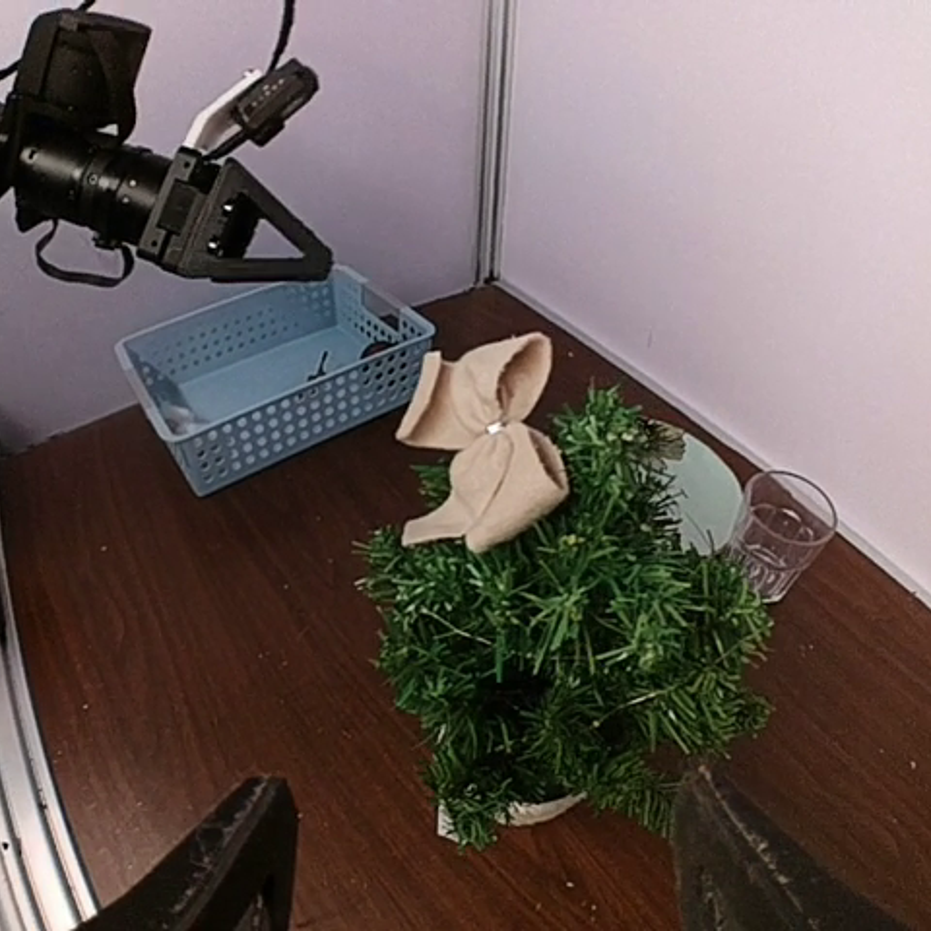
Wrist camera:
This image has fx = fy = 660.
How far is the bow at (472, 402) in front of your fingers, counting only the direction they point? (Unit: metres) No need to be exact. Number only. 0.19
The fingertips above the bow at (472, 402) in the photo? no
